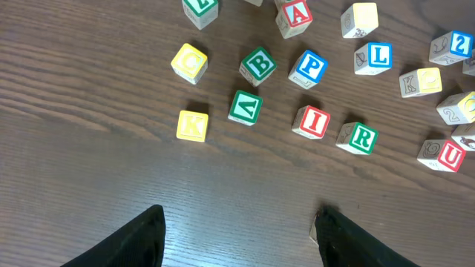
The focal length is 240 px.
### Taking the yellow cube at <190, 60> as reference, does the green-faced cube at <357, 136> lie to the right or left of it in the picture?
right

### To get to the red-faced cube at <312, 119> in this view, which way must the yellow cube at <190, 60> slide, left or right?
right

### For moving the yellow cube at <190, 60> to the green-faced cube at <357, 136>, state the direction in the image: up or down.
down

